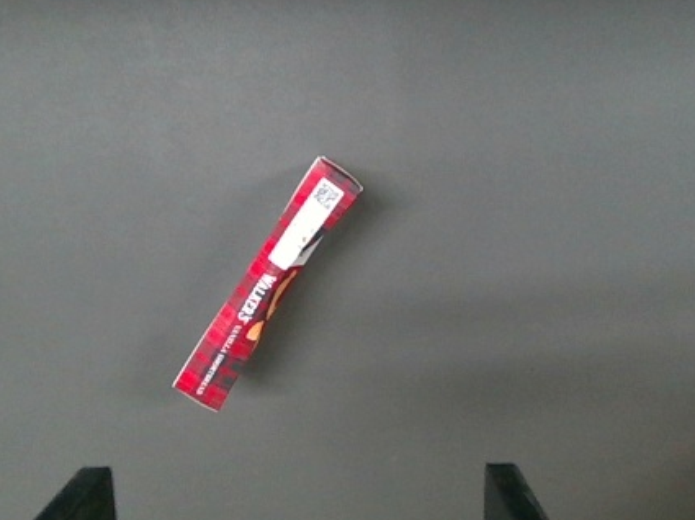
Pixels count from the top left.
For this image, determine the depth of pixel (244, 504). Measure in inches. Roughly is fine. Maybe 24 in.
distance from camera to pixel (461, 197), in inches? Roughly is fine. Roughly 22 in from the viewpoint.
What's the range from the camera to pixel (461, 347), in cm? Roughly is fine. Close to 58 cm.
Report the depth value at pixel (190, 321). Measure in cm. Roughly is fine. Depth: 57 cm.
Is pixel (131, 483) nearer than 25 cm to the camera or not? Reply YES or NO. NO
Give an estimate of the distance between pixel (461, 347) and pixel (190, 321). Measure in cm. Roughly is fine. About 25 cm apart.
